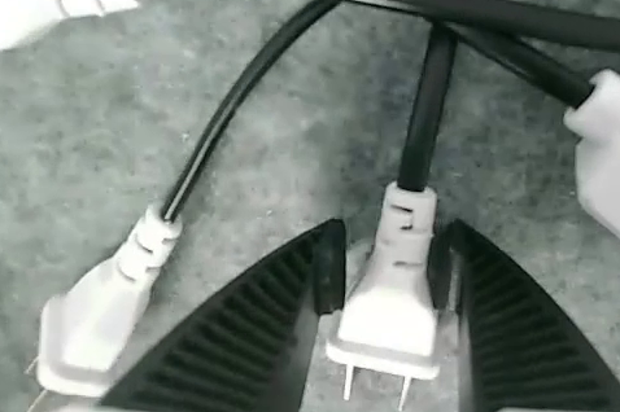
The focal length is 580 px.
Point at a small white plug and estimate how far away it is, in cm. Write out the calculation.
Pixel: (88, 321)
Opposite edges: (73, 286), (140, 317)
Size in the image = √((140 - 73)² + (317 - 286)²) = 74 px
Physical size ≈ 1.4 cm
Depth = focal length · physical size / size in the image = 580 · 1.4 / 74 = 11.0 cm
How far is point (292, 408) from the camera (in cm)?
9.7
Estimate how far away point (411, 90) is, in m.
0.112
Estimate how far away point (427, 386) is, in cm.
13.2
